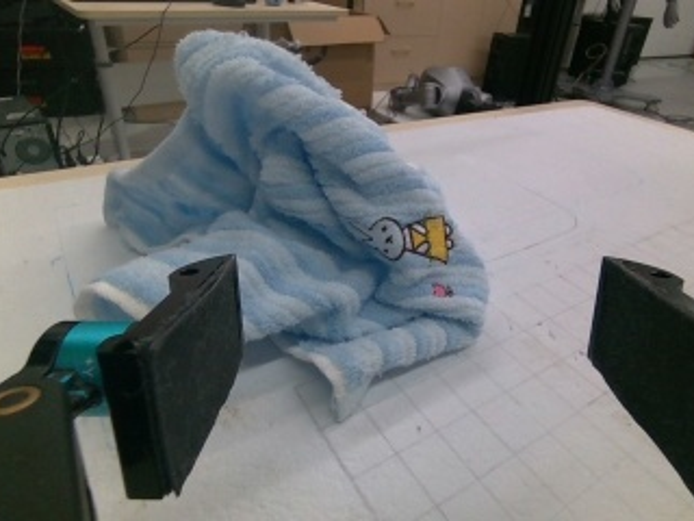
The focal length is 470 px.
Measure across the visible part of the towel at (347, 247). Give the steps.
Actual span ≈ 19.9 cm
Edges: (136, 165), (485, 302)
Span in pixels = √((485 - 136)² + (302 - 165)²) = 375 px
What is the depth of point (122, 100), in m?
1.71
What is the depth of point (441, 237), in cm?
22.3
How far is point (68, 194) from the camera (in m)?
0.33
